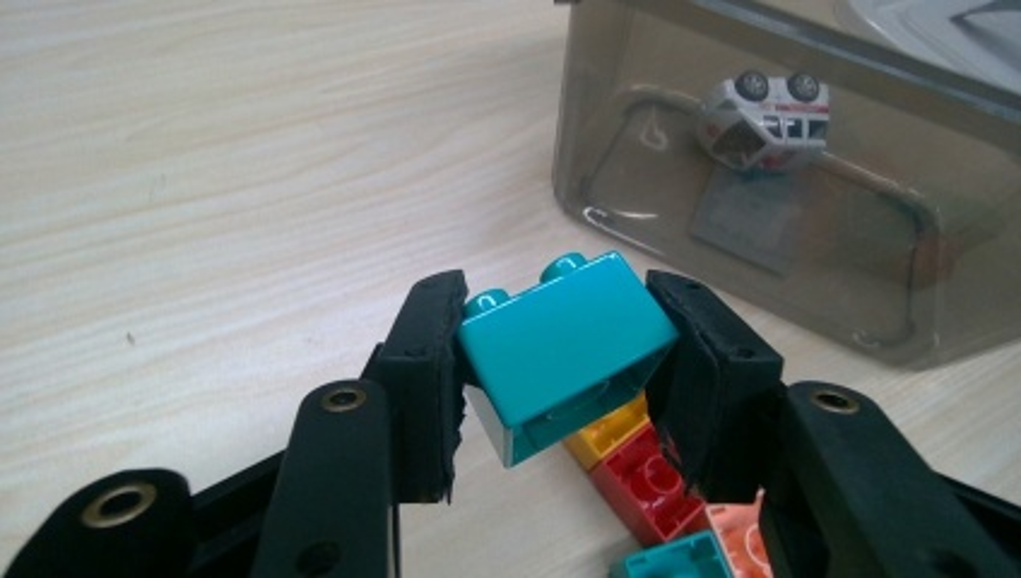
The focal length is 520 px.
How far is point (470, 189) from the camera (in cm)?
26.7
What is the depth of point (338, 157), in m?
0.27
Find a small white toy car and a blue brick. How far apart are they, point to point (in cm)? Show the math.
Small white toy car: at (764, 114), depth ≈ 25.7 cm
Blue brick: at (564, 343), depth ≈ 9.0 cm
Offset across the image ≈ 15.1 cm
Depth offset = 25.7 − 9.0 = 16.7 cm
Distance = √(offset across the image² + depth offset²) = √(15.1² + 16.7²) = 22.5 cm
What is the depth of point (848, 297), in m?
0.25
